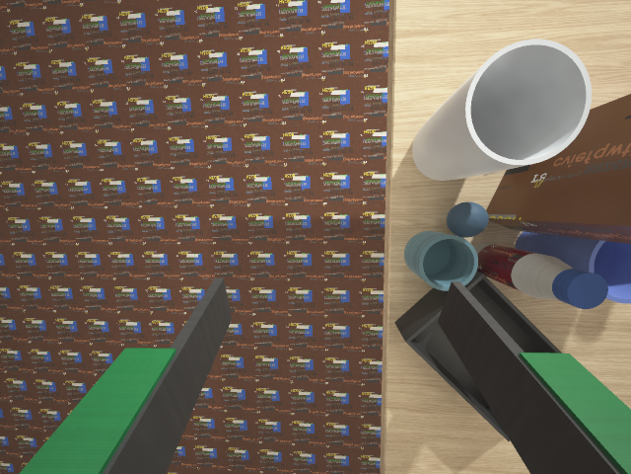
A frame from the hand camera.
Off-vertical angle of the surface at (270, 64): 90°
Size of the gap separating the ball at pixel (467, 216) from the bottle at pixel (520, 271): 0.02 meters
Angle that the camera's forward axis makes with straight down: 8°
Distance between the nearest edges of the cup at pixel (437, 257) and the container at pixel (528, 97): 0.06 meters
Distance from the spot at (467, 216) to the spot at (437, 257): 0.07 meters
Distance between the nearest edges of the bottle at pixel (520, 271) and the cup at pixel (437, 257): 0.02 meters
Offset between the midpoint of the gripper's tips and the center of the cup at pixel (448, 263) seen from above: 0.13 meters
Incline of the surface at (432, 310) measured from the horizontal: 89°
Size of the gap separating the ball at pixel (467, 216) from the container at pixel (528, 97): 0.03 meters
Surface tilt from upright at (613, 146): 0°
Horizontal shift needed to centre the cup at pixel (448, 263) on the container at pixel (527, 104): 0.14 meters
